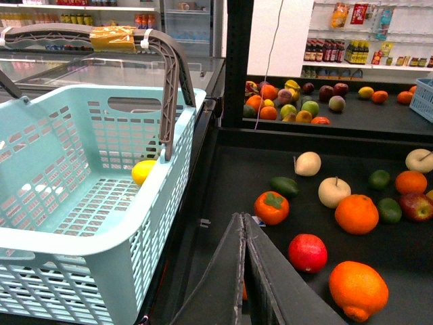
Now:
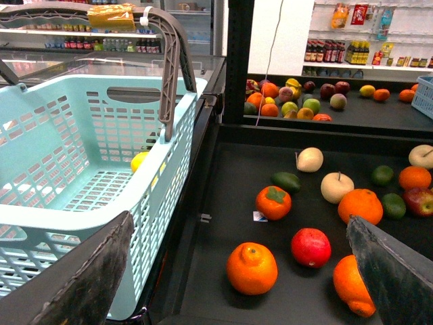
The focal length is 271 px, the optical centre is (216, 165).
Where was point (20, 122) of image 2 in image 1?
[24, 135]
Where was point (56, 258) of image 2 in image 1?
[62, 275]
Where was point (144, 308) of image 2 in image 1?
[145, 317]
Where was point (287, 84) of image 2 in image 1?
[286, 86]
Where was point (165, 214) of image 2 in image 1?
[165, 225]
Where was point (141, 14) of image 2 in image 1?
[142, 37]
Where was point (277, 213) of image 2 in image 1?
[275, 218]
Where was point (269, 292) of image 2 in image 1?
hidden
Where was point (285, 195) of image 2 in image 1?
[283, 200]
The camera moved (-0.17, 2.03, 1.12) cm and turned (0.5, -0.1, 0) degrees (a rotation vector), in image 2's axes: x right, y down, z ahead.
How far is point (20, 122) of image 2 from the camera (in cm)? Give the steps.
In image 1: (24, 135)
Lens distortion: small
With the camera's turn undone = (24, 135) rotated by (-0.5, 0.1, 0) degrees = (25, 137)
Disparity in y = 137 - 122 = 15 px
Pixels from centre = 137 - 165 = -28 px
Depth = (focal length * move down - pixels from centre * move ahead) / disparity = (271 * 2.03 - (-28) * 1.12) / 15 = (550.13 - (-31.36)) / 15 = 581.49 / 15 = 38.8 cm
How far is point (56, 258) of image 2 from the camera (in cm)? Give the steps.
In image 1: (62, 275)
Lens distortion: small
With the camera's turn undone = (62, 275) rotated by (-0.5, 0.1, 0) degrees = (62, 278)
Disparity in y = 278 - 258 = 20 px
Pixels from centre = 278 - 165 = 113 px
Depth = (focal length * move down - pixels from centre * move ahead) / disparity = (271 * 2.03 - 113 * 1.12) / 20 = (550.13 - 126.56) / 20 = 423.57 / 20 = 21.2 cm
